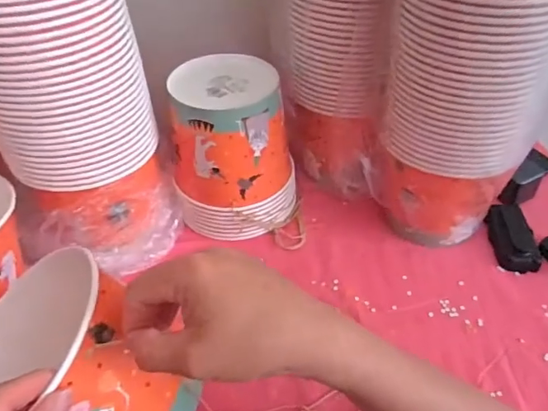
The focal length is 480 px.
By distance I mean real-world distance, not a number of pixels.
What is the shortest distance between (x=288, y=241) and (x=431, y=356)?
0.227m

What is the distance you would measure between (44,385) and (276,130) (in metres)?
0.369

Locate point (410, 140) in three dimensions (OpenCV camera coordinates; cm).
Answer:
(15.5, -7.4, 53.6)

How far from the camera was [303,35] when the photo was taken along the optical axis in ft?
1.833

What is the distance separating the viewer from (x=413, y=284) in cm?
57.4

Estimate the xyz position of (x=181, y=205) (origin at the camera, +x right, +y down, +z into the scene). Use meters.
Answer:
(-0.117, 0.001, 0.625)

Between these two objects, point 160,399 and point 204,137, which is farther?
point 204,137

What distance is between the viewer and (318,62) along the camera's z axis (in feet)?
1.834

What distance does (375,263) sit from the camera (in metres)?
0.593

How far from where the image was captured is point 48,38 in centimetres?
48.7

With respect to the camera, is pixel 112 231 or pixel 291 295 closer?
pixel 291 295

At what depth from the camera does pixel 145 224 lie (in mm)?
599

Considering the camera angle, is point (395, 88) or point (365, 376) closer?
point (365, 376)

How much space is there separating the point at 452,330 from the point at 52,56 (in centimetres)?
51.5

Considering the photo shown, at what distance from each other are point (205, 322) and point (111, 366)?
107mm

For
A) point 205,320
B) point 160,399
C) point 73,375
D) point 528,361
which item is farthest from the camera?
point 528,361

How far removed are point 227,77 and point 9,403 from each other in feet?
1.353

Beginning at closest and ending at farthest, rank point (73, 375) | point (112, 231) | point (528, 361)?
point (73, 375), point (528, 361), point (112, 231)

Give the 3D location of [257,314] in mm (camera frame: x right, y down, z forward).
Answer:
(-10, 65, 287)

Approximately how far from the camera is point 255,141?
0.559 meters

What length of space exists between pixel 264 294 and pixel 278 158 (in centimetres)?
33.3

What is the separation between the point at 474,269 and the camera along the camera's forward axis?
58.9cm

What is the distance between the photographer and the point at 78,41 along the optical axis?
501 mm
